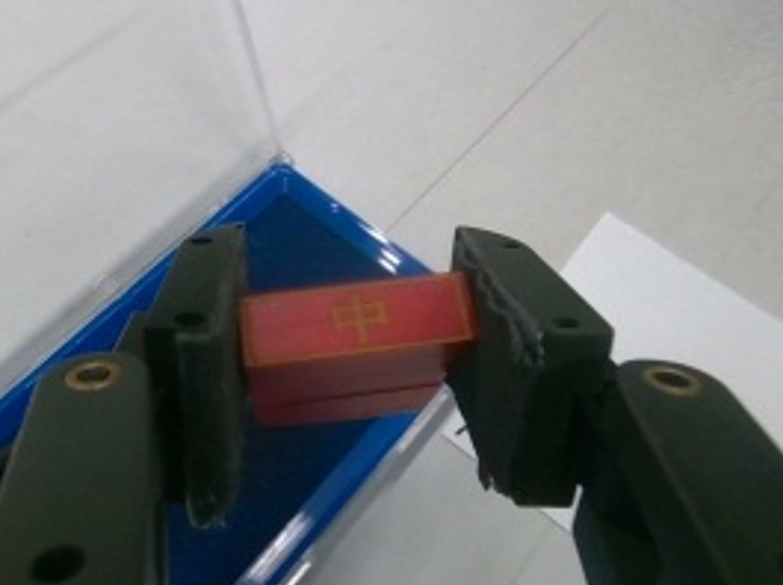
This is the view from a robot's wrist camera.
[request] Determine whether the small red block near column 353, row 347 is narrower than 2 cm.
[reply] Nope.
[request] What distance separates the small red block near column 353, row 347 from the camera (centimetres)?
[reply] 9.7
